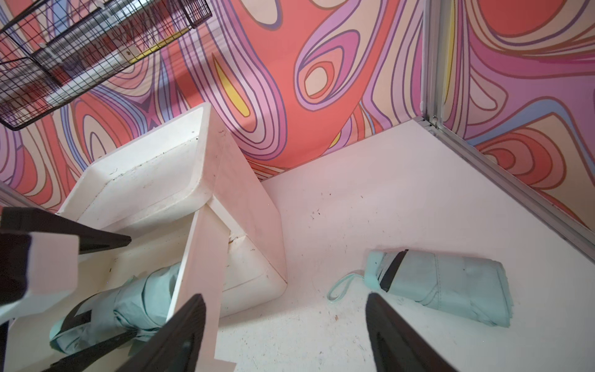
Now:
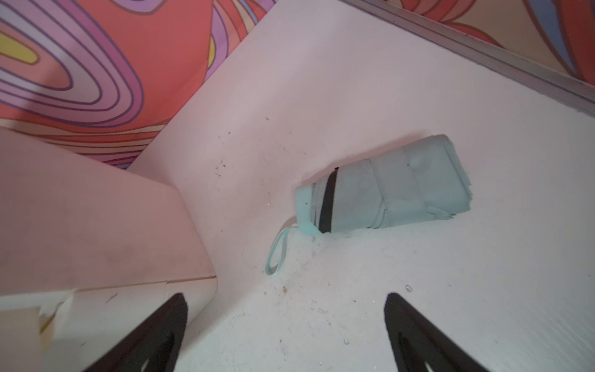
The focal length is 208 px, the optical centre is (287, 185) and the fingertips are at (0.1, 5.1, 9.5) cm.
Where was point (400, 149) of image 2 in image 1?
[460, 257]
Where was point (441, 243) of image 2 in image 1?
[480, 345]
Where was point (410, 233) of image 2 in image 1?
[454, 325]
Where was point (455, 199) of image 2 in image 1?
[497, 311]
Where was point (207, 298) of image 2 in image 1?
[276, 294]
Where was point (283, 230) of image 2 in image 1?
[350, 275]
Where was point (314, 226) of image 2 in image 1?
[377, 280]
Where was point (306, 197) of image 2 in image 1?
[377, 258]
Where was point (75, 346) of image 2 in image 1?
[226, 264]
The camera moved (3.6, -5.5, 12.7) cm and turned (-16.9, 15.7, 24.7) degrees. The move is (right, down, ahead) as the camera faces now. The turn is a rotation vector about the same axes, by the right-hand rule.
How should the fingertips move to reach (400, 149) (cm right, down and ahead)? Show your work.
Same point in image 1: (460, 257)
Lens distortion: small
With the camera's turn undone = (460, 257) rotated by (16.9, -15.7, -24.7) degrees = (379, 135)
Shift in x = 379 - 400 = -21 px
Pixels from centre = 379 - 287 = 92 px
Depth = (focal length × move right - pixels from centre × move ahead) / shift = (208 × 3.6 - 92 × 12.7) / (-21) = (748.8 - 1168.4) / (-21) = -419.6 / (-21) = 20.0 cm
Right of the camera ≈ 10.9 cm
Down from the camera ≈ -3.2 cm
From the fingertips = (right, down, depth) - fingertips = (10.9, -3.2, 20.0) - (0.1, 5.1, 9.5) = (10.8, -8.3, 10.5) cm
Between the fingers? no
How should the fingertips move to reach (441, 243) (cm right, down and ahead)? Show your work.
Same point in image 1: (480, 345)
Lens distortion: small, but non-square pixels can throw off triangulation
Depth ≈ 20.0 cm
Right of the camera ≈ 14.9 cm
Down from the camera ≈ 5.2 cm
From the fingertips = (right, down, depth) - fingertips = (14.9, 5.2, 20.0) - (0.1, 5.1, 9.5) = (14.8, 0.1, 10.5) cm
Between the fingers? no
